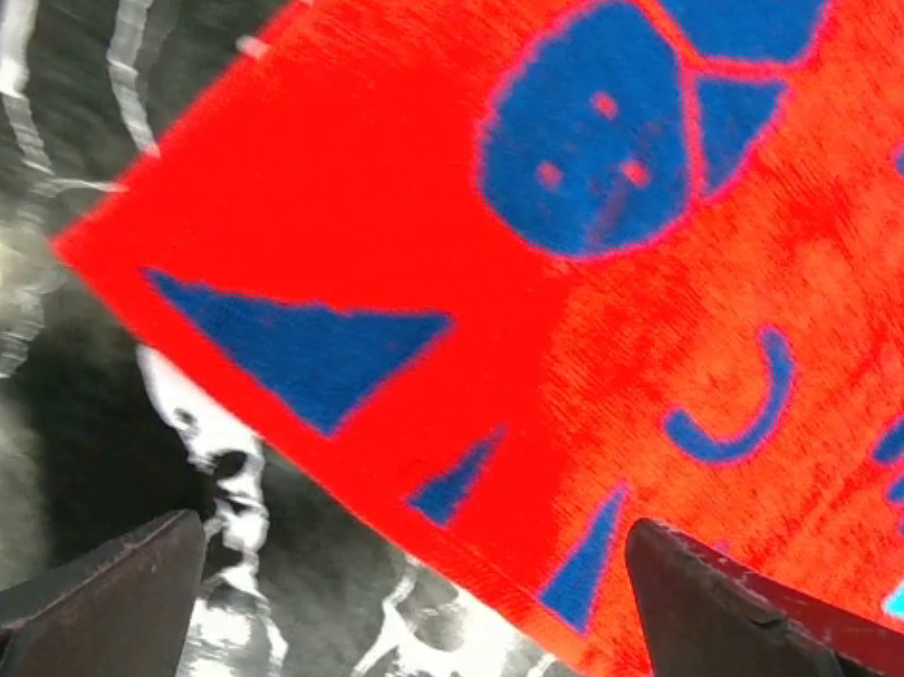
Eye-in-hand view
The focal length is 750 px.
viewer distance to the red towel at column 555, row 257 = 0.165 metres
the red towel sideways correction = right by 0.031 metres
